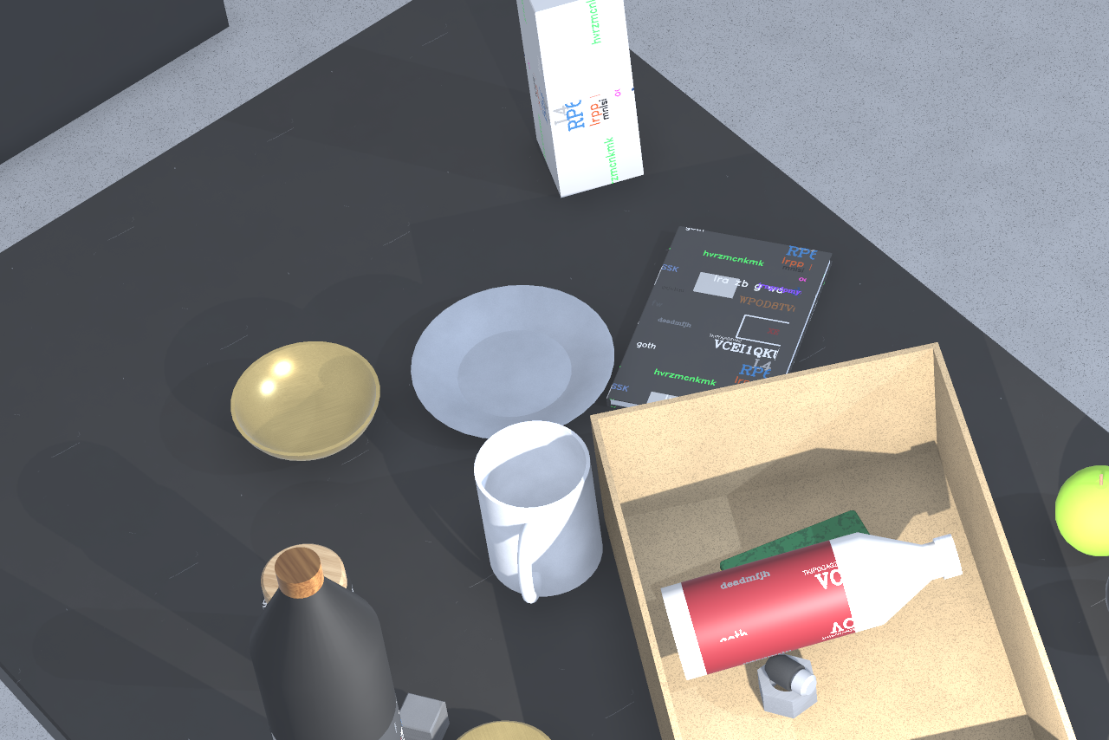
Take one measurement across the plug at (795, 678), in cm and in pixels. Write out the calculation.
Actual size ≈ 3.9 cm
Edges: (767, 660), (813, 689)
Size in pixels = √((813 - 767)² + (689 - 660)²) = 54 px
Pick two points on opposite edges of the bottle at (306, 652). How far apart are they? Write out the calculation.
Actual size ≈ 8.6 cm
Edges: (253, 664), (382, 636)
Size in pixels = √((382 - 253)² + (664 - 636)²) = 132 px
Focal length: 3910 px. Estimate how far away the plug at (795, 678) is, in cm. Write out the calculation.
Depth = focal length · actual size / size in pixels = 3910 · 3.9 / 54 = 282.4 cm
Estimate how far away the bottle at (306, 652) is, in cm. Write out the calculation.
Depth = focal length · actual size / size in pixels = 3910 · 8.6 / 132 = 254.7 cm
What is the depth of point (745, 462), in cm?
290.5
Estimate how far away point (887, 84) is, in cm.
453.0
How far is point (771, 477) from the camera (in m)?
2.92
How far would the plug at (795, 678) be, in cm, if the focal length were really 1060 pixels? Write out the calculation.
Depth = focal length · actual size / size in pixels = 1060 · 3.9 / 54 = 76.6 cm
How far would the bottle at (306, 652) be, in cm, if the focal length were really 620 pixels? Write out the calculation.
Depth = focal length · actual size / size in pixels = 620 · 8.6 / 132 = 40.4 cm
